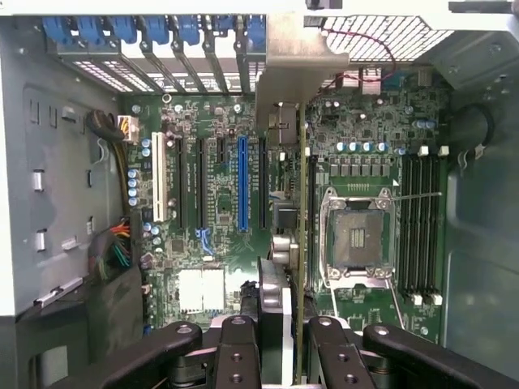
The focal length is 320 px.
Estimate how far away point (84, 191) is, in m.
0.255
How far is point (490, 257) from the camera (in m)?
0.261
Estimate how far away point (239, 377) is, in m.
0.075
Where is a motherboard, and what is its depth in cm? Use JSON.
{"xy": [212, 182], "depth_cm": 31.9}
